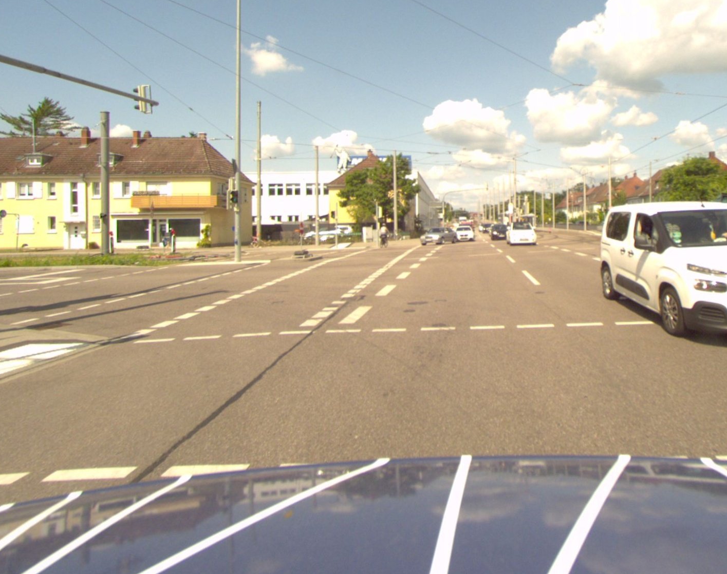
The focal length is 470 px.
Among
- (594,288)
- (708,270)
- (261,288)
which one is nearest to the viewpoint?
(708,270)

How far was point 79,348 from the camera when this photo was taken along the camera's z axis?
848cm

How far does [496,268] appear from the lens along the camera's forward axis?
15.2m

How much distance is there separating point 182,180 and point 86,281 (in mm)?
27613

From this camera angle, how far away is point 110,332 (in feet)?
31.6

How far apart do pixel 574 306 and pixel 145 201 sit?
41769 mm

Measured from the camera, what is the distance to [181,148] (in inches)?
1825

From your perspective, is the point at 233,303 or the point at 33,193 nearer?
the point at 233,303

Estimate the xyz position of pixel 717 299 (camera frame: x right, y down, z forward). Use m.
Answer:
(4.39, 0.21, 5.08)

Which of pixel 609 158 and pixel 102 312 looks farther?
pixel 609 158

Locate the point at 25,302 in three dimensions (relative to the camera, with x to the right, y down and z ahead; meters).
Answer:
(-8.05, 0.22, 13.96)

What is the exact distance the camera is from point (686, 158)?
50238 mm

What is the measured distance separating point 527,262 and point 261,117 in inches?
1213

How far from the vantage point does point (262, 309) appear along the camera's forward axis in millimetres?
10667

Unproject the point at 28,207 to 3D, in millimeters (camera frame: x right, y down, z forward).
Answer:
(-27260, -7253, 46283)

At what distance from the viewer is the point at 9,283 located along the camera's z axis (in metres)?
18.6

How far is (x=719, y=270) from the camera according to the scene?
5.13m

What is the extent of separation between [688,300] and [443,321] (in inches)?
151

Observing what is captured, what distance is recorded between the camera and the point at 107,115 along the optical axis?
30664 millimetres

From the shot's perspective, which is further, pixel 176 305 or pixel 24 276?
pixel 24 276

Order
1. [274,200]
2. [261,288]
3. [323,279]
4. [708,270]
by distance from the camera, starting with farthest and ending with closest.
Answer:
1. [274,200]
2. [323,279]
3. [261,288]
4. [708,270]

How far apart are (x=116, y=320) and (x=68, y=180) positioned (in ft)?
134

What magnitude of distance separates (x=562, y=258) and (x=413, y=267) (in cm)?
599
